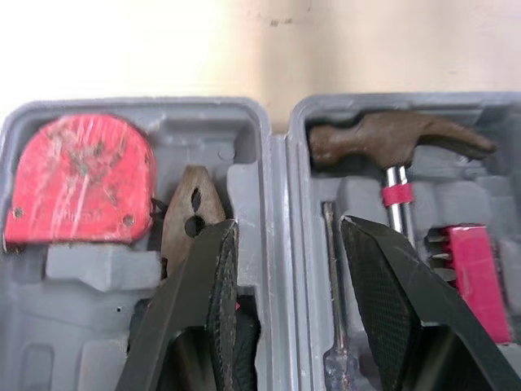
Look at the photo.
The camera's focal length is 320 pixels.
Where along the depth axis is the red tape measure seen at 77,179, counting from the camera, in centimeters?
Around 13.2cm.
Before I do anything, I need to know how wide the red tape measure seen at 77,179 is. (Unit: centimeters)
About 5.8cm, judging by the image.
